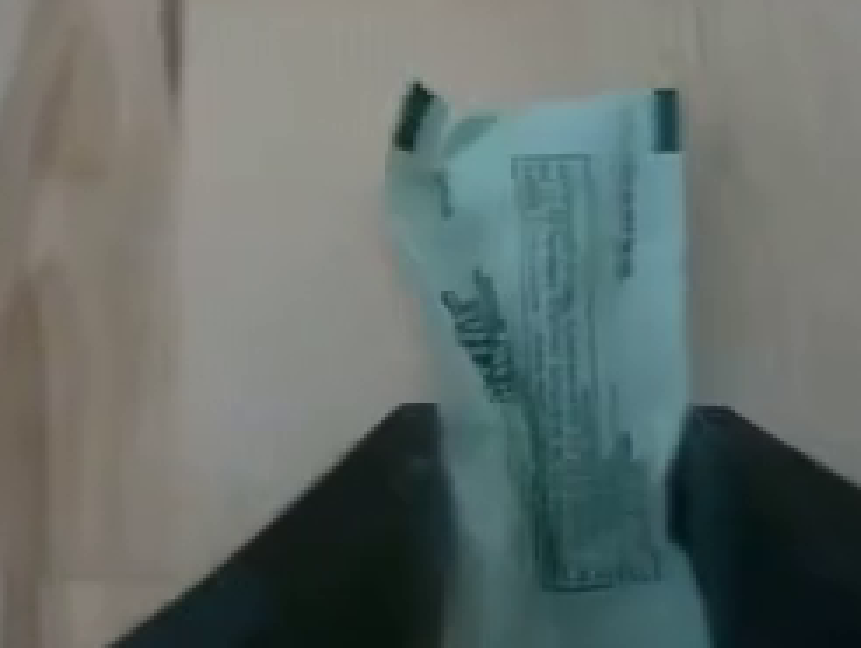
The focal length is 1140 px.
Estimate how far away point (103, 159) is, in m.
0.109
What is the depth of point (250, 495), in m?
0.099
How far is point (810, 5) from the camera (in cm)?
11.1
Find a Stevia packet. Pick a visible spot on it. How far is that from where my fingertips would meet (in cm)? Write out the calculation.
Where the fingertips would meet: pixel (570, 457), depth ≈ 11.0 cm
Stevia packet: pixel (558, 408), depth ≈ 9.2 cm
Forward = object depth - fingertip depth = 9.2 - 11.0 = -1.8 cm
Right of the fingertips ≈ -0.3 cm
Down from the fingertips ≈ -0.7 cm
Distance = sqrt(forward^2 + right^2 + down^2) = sqrt((-1.8)^2 + (-0.3)^2 + (-0.7)^2) = 2.0 cm
